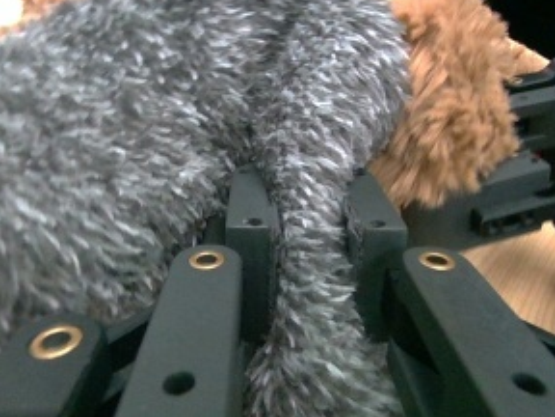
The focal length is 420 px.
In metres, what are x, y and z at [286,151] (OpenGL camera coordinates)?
(0.002, 0.013, -0.092)

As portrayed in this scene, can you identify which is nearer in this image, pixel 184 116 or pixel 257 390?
pixel 257 390

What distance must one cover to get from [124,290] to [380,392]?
0.176 feet

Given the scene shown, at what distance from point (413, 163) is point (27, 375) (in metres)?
0.103

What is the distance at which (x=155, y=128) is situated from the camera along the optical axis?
95 mm

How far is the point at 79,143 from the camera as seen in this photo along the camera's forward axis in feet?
0.291

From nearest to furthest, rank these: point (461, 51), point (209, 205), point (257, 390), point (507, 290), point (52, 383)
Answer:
point (52, 383) < point (257, 390) < point (209, 205) < point (461, 51) < point (507, 290)

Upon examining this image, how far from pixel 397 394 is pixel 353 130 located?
0.055 metres

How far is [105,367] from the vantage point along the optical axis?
0.061 m

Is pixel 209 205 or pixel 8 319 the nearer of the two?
pixel 8 319

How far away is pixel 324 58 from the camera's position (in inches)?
3.90

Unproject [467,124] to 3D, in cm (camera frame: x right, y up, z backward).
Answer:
(5.4, 2.4, -11.8)

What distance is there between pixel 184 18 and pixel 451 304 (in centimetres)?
8.7

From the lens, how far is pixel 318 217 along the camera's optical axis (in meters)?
0.087

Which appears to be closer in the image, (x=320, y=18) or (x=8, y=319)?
(x=8, y=319)

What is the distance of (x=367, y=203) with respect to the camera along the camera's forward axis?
0.088m

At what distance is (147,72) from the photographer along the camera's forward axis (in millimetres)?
98

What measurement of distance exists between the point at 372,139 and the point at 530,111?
0.240 ft

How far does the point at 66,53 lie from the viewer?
9.6 cm

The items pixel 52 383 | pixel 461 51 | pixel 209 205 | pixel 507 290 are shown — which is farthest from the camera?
pixel 507 290

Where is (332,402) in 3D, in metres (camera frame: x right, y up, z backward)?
(0.009, -0.033, -0.072)

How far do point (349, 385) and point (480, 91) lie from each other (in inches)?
3.71

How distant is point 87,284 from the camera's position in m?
0.082
